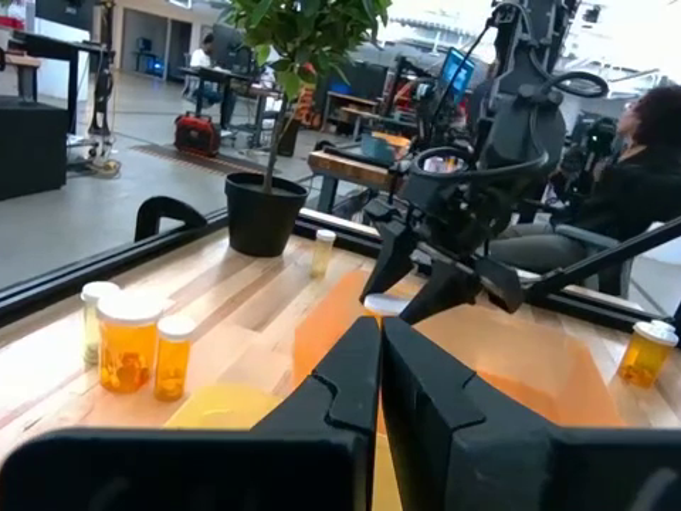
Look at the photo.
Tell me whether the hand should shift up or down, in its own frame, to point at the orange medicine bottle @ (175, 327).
Down.

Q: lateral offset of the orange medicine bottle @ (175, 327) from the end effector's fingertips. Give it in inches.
Left: 5.4 inches.

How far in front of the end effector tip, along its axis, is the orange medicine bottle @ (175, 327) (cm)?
20.8 centimetres.

